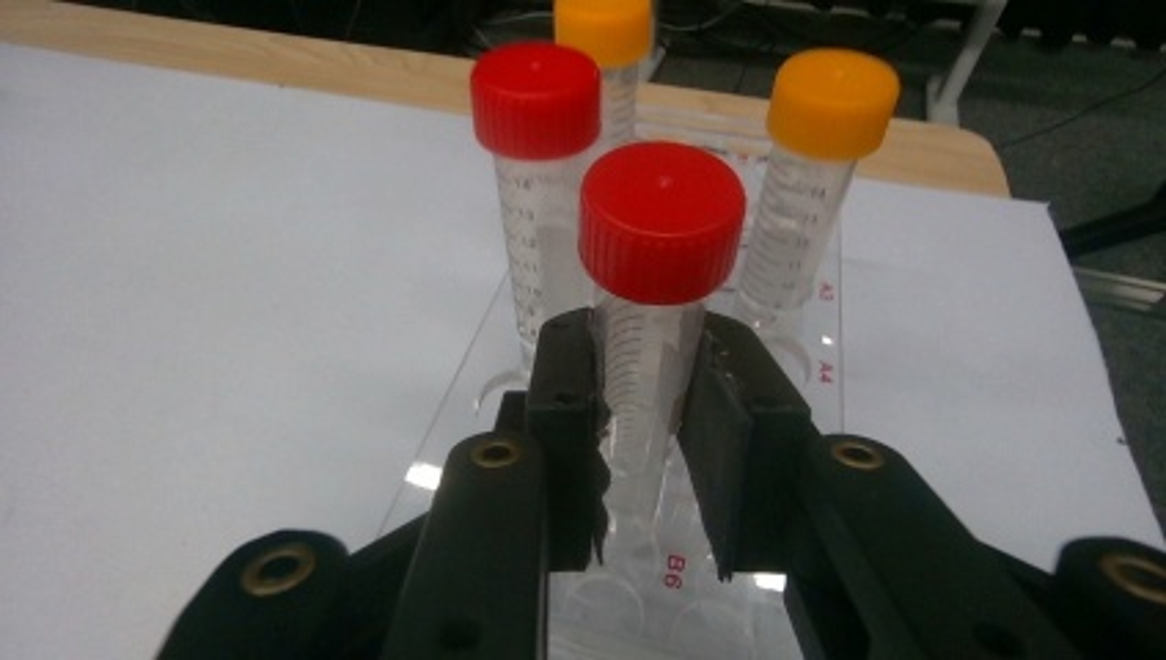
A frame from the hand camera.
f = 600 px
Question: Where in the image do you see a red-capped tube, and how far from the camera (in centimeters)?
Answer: (655, 276), 6.0 cm

